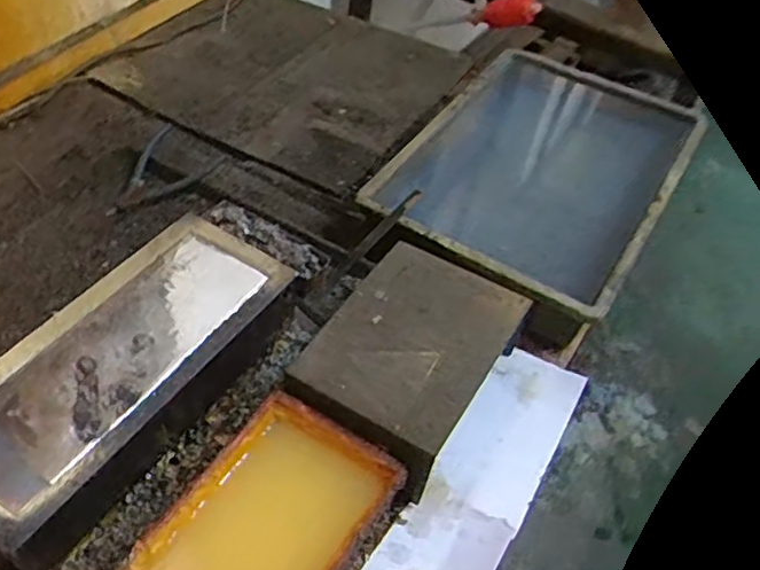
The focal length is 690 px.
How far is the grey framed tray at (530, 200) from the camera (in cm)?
83.5
